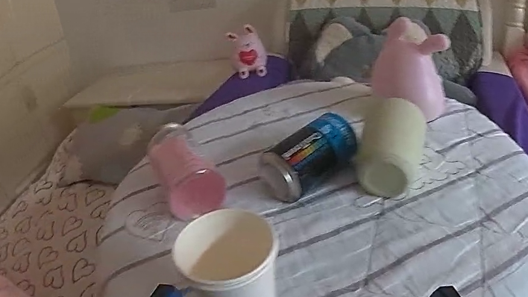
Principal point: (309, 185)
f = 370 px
> Give the position of the pale green tumbler in the camera frame (x right, y up, z backward), in centimeters.
(9.3, 5.9, -38.1)
> How many centimeters is the white paper cup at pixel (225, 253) from the camera along each axis? The axes are x right, y up, z backward; give signed x, y, z.
(-5.5, -4.0, -25.2)
> Compute the position of the plush animal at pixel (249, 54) relative to the camera in centimeters. Axis convention: x right, y up, z backward.
(-16.8, 42.7, -106.7)
